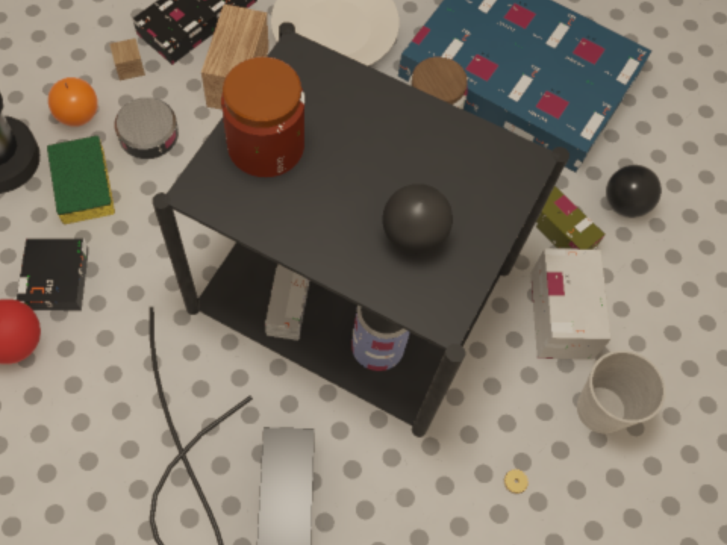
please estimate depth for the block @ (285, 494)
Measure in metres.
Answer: 0.965 m
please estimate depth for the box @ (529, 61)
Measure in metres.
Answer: 1.251 m
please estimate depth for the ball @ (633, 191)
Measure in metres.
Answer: 1.156 m
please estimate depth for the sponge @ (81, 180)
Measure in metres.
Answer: 1.148 m
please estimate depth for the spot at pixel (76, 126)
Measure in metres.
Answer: 1.208 m
